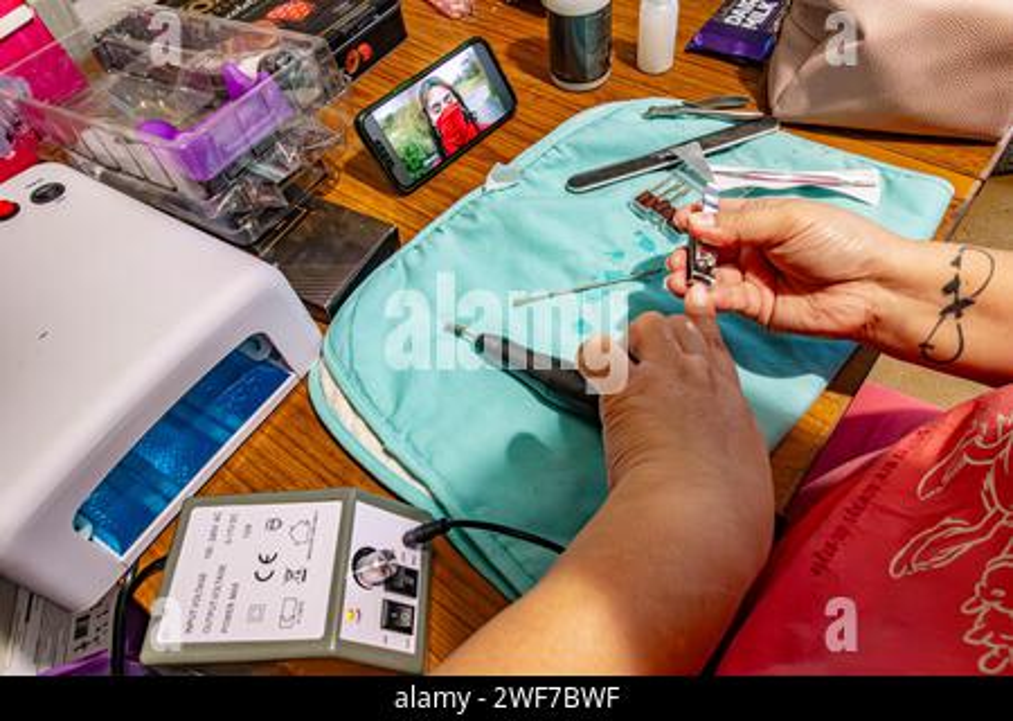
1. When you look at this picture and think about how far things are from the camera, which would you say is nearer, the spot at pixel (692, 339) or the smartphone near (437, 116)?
the spot at pixel (692, 339)
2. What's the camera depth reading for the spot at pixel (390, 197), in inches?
25.9 inches
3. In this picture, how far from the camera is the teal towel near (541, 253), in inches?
23.3 inches
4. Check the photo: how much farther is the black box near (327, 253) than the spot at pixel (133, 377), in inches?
5.9 inches
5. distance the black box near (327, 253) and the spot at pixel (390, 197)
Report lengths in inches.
3.4 inches
